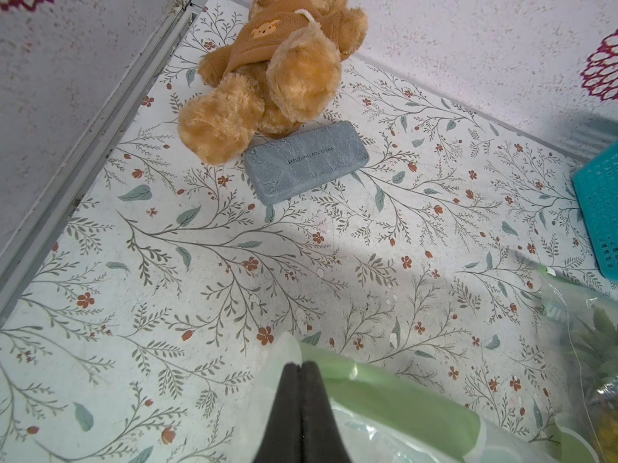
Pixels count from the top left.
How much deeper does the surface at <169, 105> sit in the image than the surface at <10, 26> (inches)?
The surface at <169, 105> is farther by 4.5 in.
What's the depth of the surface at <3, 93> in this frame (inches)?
The camera is 9.8 in from the surface at <3, 93>.
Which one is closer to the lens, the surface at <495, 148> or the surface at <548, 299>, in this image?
The surface at <548, 299>, it seems.
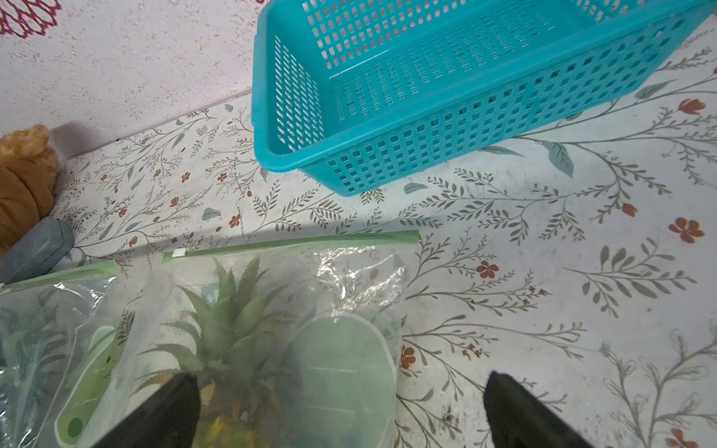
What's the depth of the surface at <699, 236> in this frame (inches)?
The camera is 8.5 in from the surface at <699, 236>.
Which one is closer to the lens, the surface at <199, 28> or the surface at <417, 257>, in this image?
The surface at <417, 257>, it seems.
